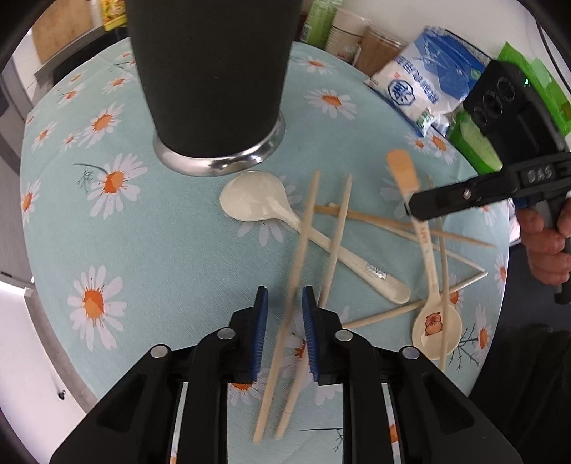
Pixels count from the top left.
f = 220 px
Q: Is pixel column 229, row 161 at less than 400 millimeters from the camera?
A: Yes.
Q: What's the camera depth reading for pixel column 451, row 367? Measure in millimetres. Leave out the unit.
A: 130
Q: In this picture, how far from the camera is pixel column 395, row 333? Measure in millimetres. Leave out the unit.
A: 134
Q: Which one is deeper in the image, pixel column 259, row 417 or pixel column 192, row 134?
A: pixel column 192, row 134
